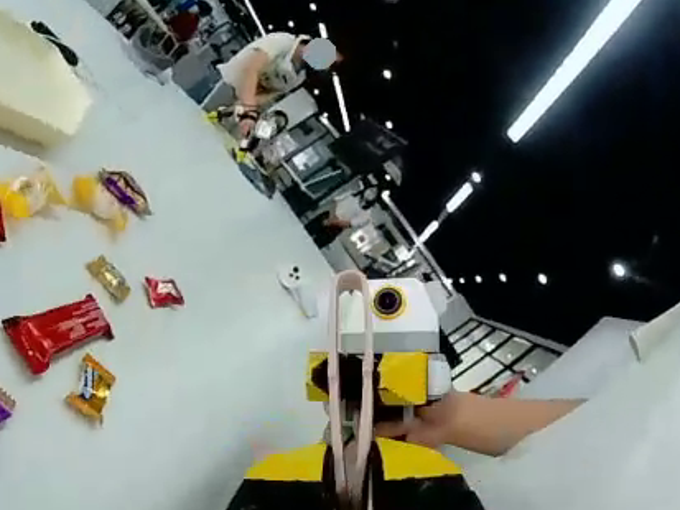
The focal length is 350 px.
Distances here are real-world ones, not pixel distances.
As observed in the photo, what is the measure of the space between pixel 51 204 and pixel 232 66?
4.984 feet

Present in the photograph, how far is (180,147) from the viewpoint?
693 millimetres

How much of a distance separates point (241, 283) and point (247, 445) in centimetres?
30.3

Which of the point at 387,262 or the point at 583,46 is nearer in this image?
the point at 583,46

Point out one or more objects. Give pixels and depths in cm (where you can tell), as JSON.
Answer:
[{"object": "cream hexagonal container", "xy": [15, 76]}, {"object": "red bar", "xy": [56, 331], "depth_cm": 15.3}, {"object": "white table", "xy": [204, 418], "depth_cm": 25.0}]

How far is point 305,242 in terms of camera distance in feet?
5.35

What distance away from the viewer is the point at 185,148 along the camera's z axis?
0.73 m

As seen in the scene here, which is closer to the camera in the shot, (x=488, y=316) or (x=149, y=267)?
(x=149, y=267)

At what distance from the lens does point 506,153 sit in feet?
11.39

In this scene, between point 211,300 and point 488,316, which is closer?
point 211,300

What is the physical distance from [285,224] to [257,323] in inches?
38.01

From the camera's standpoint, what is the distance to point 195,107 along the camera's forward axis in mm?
1226

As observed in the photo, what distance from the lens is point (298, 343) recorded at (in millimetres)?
604

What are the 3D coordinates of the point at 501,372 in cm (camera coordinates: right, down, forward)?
(227.1, 162.0, 431.5)

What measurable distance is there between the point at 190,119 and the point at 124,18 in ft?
10.93

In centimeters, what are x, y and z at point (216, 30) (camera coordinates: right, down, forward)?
(-203.5, -377.1, 465.5)

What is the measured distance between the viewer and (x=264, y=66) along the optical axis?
4.802ft

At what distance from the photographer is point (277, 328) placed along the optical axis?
0.56 m
